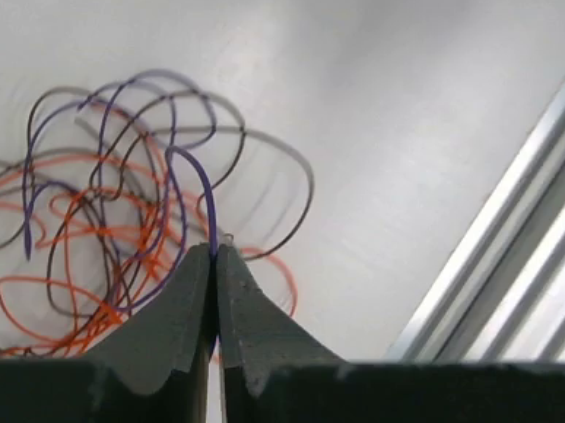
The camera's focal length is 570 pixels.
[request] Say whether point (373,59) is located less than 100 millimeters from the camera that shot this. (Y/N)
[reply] N
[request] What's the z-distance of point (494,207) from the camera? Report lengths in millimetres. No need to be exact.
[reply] approx. 330 millimeters
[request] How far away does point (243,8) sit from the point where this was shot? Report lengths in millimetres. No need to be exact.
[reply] approx. 290 millimeters
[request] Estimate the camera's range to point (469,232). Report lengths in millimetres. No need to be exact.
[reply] approx. 331 millimeters
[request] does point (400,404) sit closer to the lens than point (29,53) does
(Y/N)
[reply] Y
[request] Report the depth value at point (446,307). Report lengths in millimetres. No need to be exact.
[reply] approx. 336 millimeters
